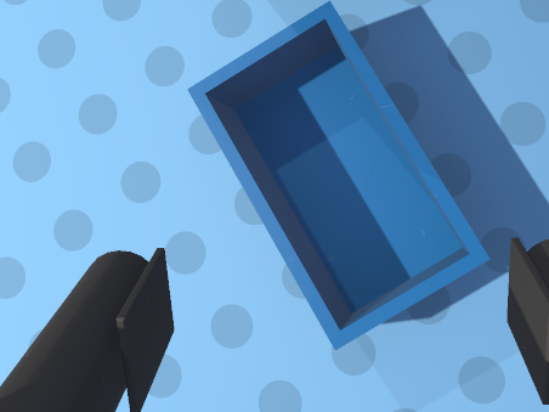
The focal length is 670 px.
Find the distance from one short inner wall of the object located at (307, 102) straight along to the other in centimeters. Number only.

11.6

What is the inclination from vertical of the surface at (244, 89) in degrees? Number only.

0

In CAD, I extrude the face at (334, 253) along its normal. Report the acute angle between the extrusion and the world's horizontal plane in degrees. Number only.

90

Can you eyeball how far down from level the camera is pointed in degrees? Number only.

78

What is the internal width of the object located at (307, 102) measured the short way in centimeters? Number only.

6.1

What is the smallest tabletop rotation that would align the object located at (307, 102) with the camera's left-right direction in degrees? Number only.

60

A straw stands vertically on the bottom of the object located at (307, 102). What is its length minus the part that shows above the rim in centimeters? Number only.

4.7

